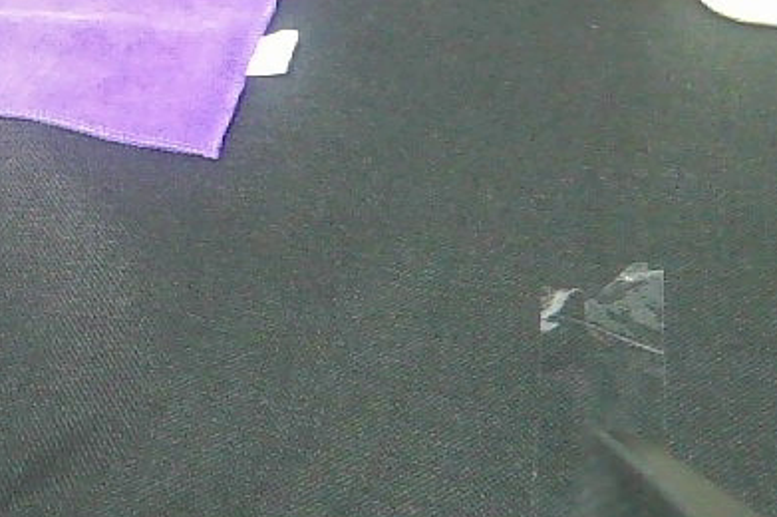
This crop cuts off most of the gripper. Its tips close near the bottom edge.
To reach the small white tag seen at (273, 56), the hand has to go right.
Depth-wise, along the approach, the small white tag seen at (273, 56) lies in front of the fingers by 13in.
